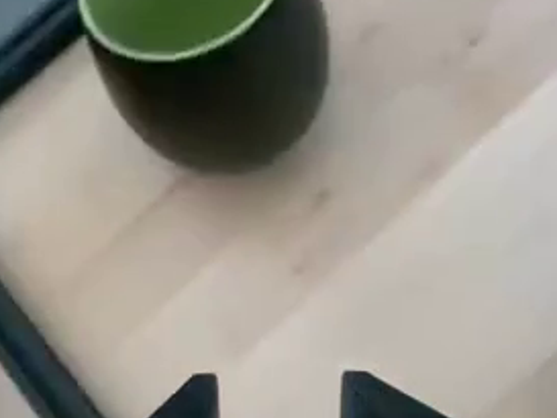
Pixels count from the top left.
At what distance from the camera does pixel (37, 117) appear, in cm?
36.5 cm
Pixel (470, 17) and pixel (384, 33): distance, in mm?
41 mm
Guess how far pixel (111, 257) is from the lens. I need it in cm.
32.6 cm
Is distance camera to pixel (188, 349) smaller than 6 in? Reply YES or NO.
NO
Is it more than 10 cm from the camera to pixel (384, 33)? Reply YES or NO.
YES
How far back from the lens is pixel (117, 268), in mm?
323 mm
